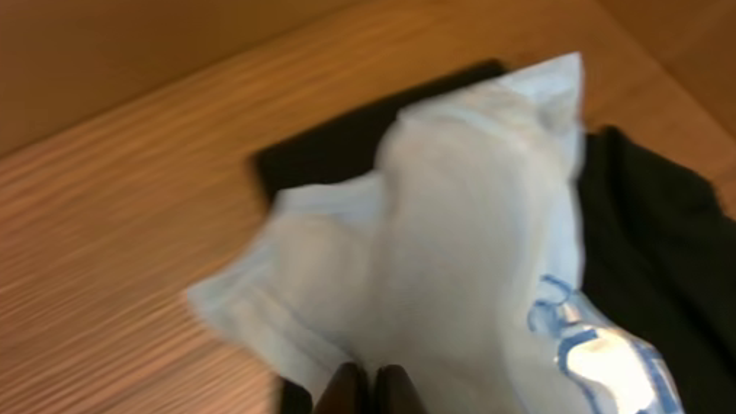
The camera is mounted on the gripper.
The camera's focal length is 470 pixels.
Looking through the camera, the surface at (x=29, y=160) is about 29.2 cm away.
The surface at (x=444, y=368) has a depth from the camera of 20.9 cm.
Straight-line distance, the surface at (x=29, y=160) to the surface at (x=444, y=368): 27.8 cm.
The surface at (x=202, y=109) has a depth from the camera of 31.3 cm.
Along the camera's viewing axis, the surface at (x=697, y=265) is 27.5 cm out.
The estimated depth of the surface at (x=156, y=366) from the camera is 25.1 cm.
